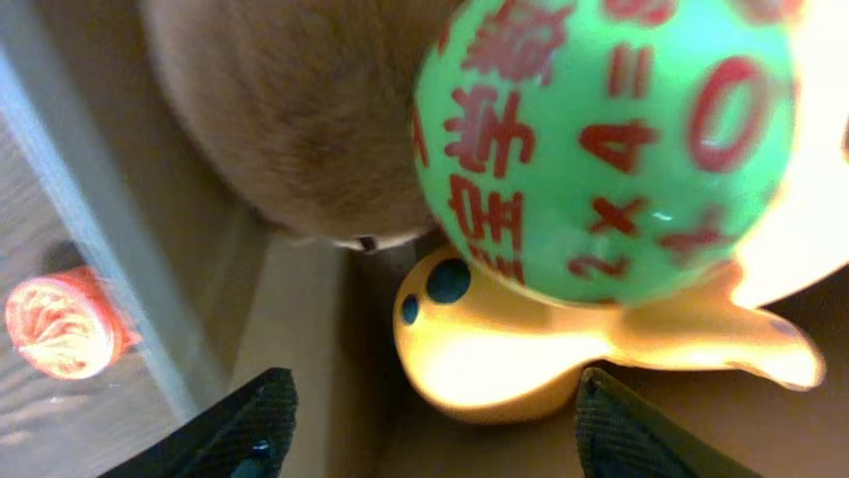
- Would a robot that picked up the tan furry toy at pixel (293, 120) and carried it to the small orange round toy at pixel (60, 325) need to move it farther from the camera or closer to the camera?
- Farther
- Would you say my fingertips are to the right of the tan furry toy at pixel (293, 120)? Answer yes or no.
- Yes
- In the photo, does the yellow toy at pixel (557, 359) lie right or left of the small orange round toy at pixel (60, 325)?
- Right
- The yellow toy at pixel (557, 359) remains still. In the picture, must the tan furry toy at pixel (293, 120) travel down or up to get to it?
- Down
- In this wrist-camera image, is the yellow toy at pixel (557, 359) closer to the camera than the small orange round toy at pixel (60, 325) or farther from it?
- Closer
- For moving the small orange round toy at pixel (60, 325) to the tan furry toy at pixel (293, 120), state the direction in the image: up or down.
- Up
